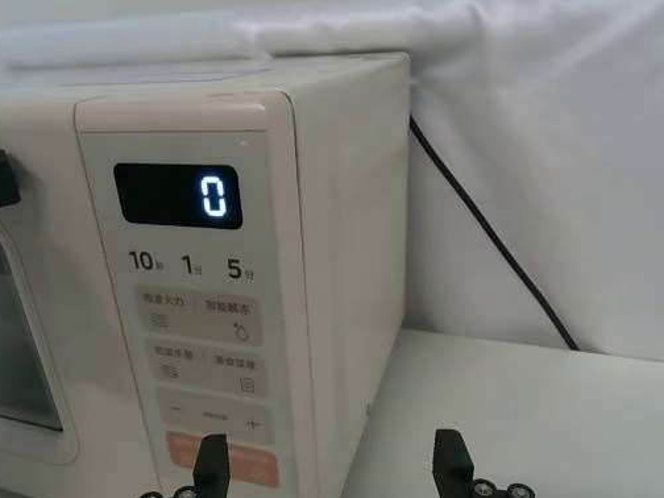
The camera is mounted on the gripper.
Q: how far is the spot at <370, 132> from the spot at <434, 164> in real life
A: Close to 165 millimeters.
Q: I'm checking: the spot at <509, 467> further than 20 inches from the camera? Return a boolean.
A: false
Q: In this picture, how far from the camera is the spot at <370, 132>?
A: Approximately 305 millimeters.
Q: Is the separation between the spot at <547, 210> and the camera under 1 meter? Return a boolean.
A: true
